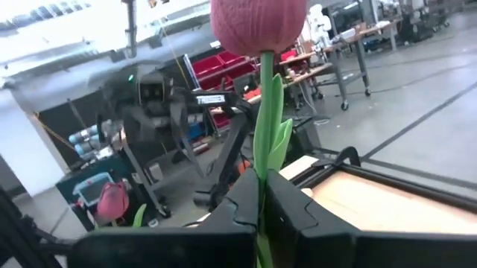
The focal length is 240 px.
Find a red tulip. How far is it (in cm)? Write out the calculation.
Location: (257, 25)
Opposite edges: (212, 28), (302, 28)
Size in pixels = 302 - 212 = 90 px
Actual size ≈ 3.6 cm
Distance from the camera = focal length * actual size / size in pixels = 240 * 3.6 / 90 = 9.6 cm
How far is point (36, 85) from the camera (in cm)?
406.3
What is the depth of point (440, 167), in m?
1.787
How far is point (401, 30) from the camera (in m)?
5.312
